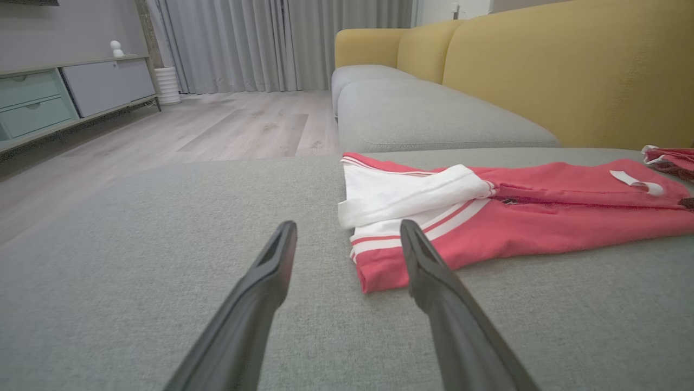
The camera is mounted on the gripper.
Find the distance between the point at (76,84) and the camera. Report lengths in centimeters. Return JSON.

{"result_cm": 162.9}

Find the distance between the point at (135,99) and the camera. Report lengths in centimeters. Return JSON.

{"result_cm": 219.1}

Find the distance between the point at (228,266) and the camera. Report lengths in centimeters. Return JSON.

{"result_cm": 22.4}

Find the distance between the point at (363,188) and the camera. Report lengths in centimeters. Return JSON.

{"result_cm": 26.8}

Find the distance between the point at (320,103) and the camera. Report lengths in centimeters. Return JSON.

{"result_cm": 272.3}

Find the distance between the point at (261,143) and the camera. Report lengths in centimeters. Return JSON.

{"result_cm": 167.8}

